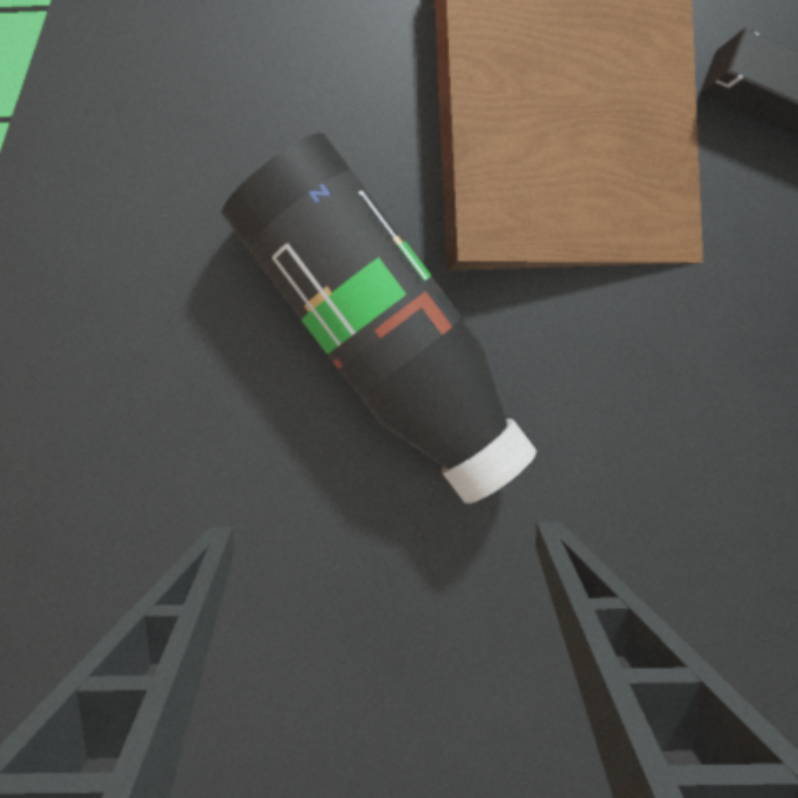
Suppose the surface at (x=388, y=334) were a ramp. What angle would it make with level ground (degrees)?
12
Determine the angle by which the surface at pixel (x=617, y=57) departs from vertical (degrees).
78
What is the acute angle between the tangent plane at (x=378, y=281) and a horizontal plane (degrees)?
8
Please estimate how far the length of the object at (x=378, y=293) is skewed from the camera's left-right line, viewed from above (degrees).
53
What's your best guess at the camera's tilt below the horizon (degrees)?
83
